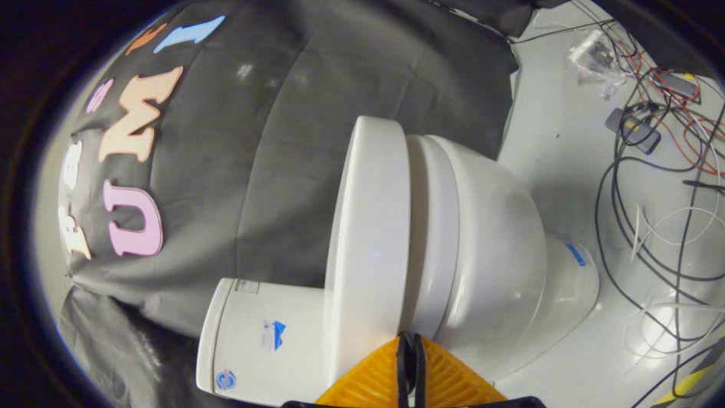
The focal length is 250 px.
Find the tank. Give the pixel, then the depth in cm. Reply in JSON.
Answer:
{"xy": [258, 348], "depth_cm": 37.1}

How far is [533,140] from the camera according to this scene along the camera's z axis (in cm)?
49.5

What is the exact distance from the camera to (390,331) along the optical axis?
123mm

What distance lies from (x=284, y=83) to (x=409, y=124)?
1.235 ft

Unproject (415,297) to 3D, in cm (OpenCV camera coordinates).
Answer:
(2.9, 6.0, 13.0)

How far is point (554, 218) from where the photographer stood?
1.260ft

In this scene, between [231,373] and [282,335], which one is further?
[282,335]

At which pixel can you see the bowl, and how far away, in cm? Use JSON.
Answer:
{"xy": [500, 248], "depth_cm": 13.5}

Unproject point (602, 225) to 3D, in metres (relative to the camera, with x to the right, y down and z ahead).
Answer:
(0.386, 0.020, 0.273)

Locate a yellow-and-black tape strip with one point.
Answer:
[690, 383]

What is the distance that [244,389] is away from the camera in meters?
0.285

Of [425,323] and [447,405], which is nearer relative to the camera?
[447,405]

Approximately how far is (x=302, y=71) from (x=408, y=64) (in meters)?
0.291

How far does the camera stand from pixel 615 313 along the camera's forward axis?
0.190 metres

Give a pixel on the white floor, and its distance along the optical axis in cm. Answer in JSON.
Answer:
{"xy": [559, 156], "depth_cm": 40.4}

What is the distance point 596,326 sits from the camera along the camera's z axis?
213 millimetres

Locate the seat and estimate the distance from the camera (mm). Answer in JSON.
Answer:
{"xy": [435, 217], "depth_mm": 142}

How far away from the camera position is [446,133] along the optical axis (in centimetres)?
67.6

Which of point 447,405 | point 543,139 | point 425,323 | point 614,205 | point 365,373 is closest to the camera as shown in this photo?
point 447,405

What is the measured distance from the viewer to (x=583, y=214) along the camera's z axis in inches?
12.48

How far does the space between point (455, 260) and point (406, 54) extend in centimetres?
72.1

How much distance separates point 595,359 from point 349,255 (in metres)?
0.425
